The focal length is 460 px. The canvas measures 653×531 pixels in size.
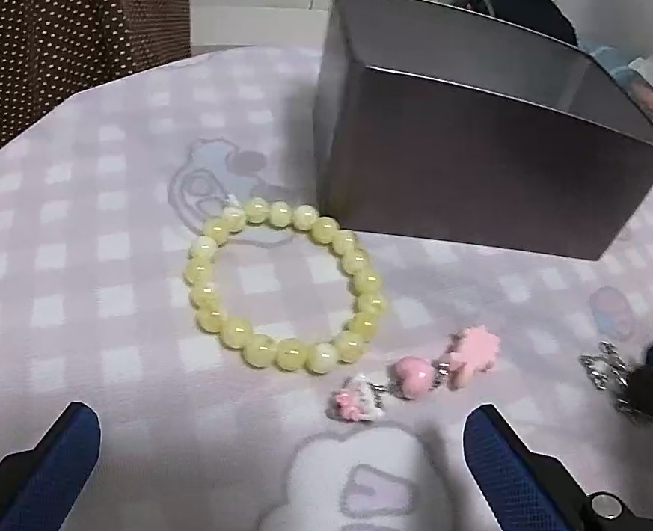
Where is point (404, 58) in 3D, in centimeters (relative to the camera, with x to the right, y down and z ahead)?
(4.1, -10.3, 21.2)

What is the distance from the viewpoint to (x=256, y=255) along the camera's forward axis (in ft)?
0.53

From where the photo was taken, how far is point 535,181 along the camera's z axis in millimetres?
159

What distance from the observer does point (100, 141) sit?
7.36 inches

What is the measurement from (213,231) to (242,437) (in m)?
0.07

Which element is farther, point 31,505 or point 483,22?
point 483,22

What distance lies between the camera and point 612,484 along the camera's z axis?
4.92 inches

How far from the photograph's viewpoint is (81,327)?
0.425 ft

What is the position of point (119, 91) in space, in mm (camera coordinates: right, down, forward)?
(-108, -94, 214)

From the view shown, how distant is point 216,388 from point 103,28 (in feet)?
1.60

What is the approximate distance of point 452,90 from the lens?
0.427 ft

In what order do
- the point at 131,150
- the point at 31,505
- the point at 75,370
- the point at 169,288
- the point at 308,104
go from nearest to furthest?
the point at 31,505 → the point at 75,370 → the point at 169,288 → the point at 131,150 → the point at 308,104

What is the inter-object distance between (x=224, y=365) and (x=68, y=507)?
63mm

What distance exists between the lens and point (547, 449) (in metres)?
0.13

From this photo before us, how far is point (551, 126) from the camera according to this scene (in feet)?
0.46

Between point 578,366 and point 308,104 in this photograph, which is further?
point 308,104

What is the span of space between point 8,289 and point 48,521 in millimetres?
93

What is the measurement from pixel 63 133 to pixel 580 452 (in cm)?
25.5

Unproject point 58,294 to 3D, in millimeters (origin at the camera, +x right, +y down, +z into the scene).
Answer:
(-89, 9, 135)

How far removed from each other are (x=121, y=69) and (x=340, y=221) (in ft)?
1.45

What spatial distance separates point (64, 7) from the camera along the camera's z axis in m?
0.39

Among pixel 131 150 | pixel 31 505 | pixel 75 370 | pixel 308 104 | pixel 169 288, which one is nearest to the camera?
pixel 31 505

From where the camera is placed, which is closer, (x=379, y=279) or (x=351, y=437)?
(x=351, y=437)
